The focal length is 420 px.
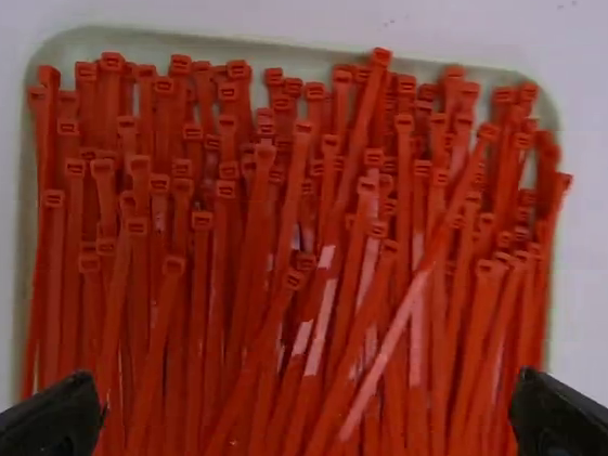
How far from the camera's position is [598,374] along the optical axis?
0.239 metres

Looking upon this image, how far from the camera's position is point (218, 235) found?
0.609 ft

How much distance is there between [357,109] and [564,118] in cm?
12.7

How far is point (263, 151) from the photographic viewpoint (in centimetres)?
18.5

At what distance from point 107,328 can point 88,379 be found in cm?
10.1

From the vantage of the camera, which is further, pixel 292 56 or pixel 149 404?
pixel 292 56

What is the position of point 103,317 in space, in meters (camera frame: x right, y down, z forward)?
(-0.089, 0.040, 0.186)

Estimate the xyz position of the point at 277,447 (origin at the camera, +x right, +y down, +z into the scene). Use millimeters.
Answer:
(-12, 103, 194)

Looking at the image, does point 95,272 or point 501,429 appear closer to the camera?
point 95,272

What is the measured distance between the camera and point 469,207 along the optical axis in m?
0.206

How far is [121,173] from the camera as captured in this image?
0.613 feet

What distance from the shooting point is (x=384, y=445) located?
7.95 inches

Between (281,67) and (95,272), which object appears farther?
(281,67)

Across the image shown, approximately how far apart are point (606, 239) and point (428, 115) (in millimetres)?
131

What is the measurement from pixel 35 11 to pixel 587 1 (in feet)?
0.956

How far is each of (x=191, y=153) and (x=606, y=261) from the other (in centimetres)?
23.7

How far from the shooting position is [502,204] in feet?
0.721

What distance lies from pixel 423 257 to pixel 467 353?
0.178ft

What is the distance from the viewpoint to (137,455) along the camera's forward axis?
0.610ft

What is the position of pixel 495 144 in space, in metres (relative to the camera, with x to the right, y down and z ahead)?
(0.099, -0.043, 0.219)

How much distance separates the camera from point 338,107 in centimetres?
20.1
